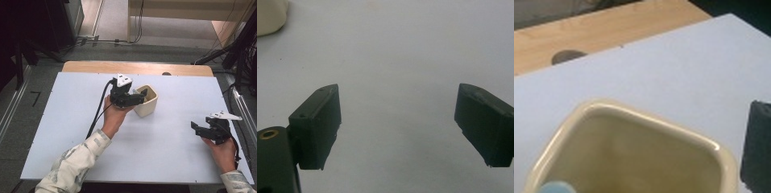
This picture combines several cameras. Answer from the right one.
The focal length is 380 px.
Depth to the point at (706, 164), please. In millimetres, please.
183 mm.
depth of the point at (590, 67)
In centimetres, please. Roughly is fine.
39 cm.
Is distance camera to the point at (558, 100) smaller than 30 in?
Yes.
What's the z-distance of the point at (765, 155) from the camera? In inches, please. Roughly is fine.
4 in.
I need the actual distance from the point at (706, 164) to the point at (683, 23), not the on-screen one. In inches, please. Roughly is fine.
16 in.
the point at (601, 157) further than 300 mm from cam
No.
